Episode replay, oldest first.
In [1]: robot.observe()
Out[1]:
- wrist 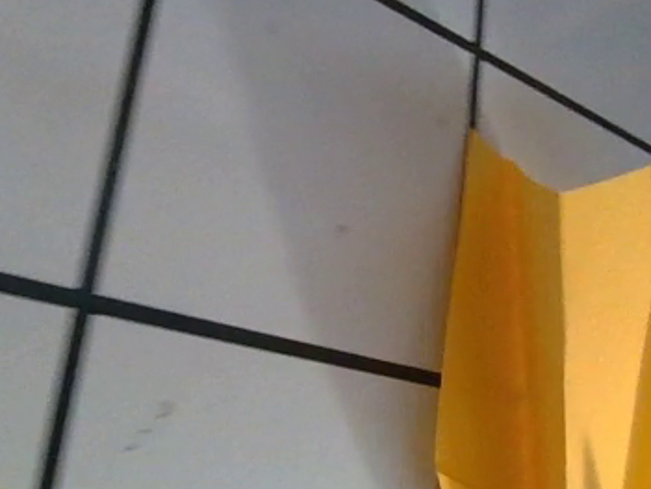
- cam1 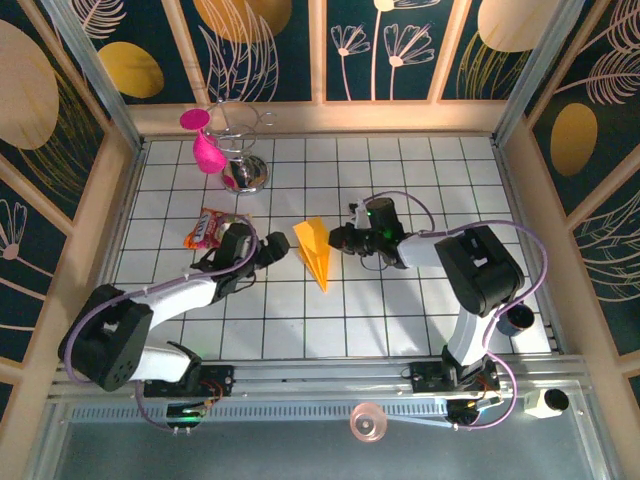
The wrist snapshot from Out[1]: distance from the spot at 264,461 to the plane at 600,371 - 97 millimeters
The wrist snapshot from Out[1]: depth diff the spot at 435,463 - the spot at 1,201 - 49 millimeters
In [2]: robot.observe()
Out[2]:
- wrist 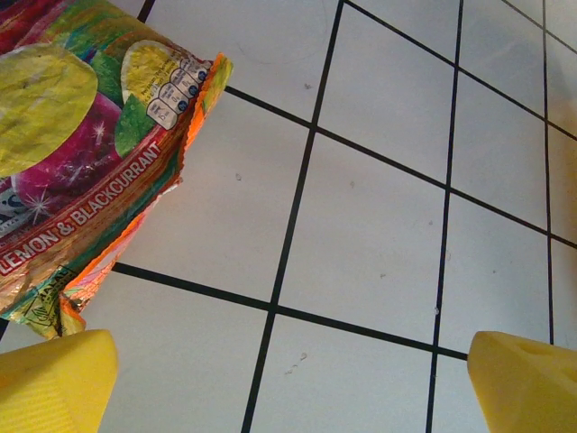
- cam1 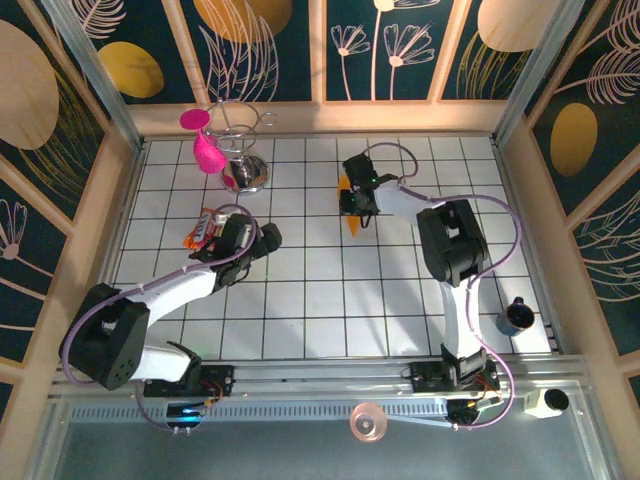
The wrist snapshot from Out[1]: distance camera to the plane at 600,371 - 198 millimeters
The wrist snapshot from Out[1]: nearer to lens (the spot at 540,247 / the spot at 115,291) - the spot at 115,291
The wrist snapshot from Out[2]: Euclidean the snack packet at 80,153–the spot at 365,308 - 147 millimeters
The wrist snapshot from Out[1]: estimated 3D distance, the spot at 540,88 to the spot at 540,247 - 59 millimeters
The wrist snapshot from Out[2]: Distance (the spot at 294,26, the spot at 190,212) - 130 millimeters
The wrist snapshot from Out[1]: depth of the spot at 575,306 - 201 millimeters
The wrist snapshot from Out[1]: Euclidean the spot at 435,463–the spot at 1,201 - 120 millimeters
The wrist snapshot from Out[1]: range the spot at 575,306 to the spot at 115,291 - 124 millimeters
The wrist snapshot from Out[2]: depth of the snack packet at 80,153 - 125 millimeters
